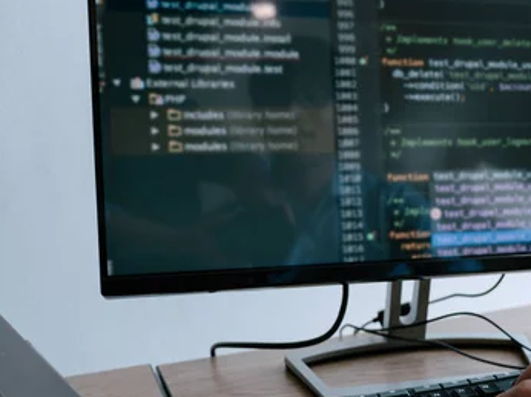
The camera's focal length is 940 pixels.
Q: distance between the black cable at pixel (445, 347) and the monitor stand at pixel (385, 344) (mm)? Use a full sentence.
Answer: The black cable at pixel (445, 347) and the monitor stand at pixel (385, 344) sit about 54 mm from each other.
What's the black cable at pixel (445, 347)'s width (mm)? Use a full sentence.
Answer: Measured across, the black cable at pixel (445, 347) comes to 6 mm.
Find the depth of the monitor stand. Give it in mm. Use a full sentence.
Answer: The photo places the monitor stand at a depth of 846 mm.
